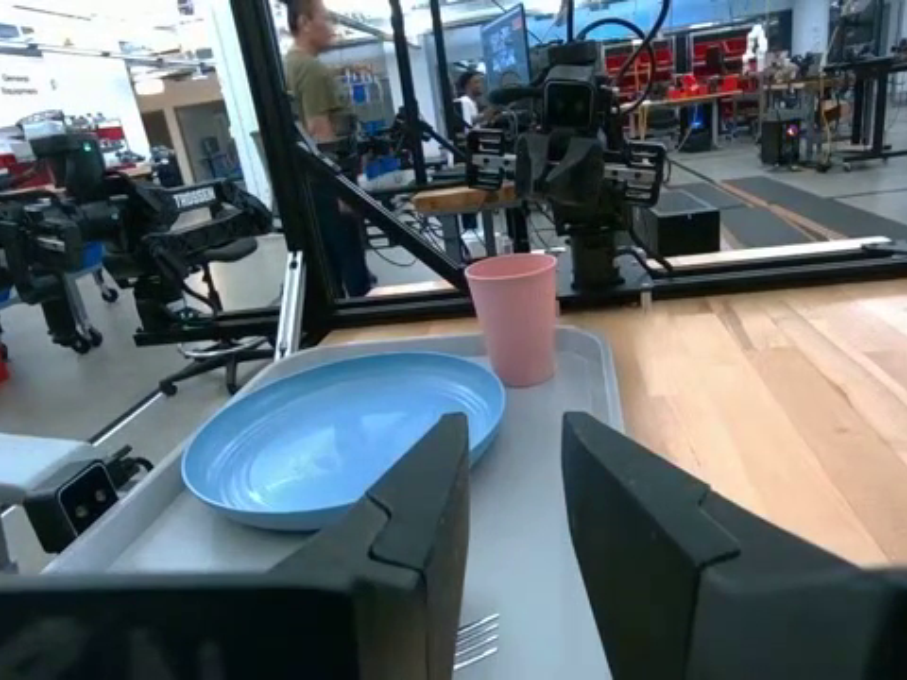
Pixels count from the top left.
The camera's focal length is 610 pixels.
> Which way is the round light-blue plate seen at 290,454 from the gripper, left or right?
left
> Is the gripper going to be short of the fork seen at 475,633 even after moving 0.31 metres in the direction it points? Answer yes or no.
no
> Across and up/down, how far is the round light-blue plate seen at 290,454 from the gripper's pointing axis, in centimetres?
left: 15.7 centimetres / down: 20.4 centimetres
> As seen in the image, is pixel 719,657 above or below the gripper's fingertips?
below
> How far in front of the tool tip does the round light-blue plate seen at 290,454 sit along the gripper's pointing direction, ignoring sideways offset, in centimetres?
33.6 centimetres
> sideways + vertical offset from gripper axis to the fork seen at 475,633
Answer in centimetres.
left: 0.7 centimetres / down: 18.0 centimetres
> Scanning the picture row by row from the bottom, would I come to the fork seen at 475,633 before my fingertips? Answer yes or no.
yes
